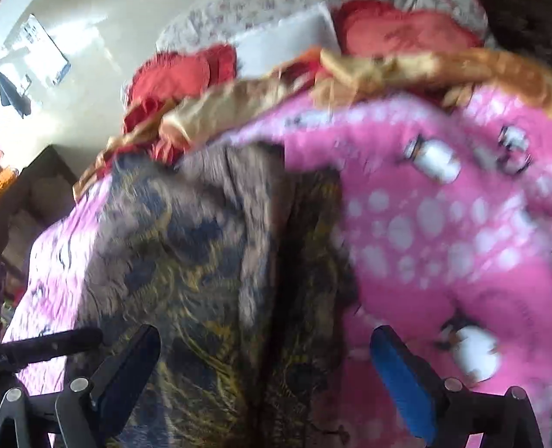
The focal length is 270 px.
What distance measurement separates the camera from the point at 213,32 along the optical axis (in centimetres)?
66.7

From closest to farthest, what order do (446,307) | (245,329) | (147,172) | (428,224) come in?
(245,329) → (446,307) → (428,224) → (147,172)

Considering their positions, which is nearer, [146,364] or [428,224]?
[146,364]

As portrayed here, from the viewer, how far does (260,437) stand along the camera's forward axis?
0.094 m

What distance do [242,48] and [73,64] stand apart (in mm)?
1092

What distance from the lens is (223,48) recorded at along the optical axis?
2.005 feet

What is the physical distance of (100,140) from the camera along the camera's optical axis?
1325 mm

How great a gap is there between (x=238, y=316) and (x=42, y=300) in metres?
0.424

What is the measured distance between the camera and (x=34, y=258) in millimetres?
405

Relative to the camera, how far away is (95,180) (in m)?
0.385

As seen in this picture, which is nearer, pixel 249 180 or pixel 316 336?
pixel 316 336

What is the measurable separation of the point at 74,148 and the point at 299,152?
1.798 m

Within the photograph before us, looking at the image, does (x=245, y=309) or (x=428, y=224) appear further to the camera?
(x=428, y=224)

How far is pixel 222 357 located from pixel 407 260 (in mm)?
125

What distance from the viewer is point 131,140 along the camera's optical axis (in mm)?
361

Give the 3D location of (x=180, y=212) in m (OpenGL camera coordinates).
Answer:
(-0.060, 0.008, -0.163)

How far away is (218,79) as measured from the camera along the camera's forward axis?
61.4 cm

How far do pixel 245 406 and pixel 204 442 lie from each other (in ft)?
0.090

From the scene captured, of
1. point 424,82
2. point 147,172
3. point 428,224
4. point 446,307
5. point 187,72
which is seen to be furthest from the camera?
point 187,72

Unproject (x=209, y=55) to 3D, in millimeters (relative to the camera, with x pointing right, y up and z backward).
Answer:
(-171, 466, -607)

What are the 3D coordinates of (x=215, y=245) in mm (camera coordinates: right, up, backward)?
(-32, -11, -139)

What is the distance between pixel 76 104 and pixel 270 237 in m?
1.662

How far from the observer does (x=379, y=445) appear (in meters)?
0.093
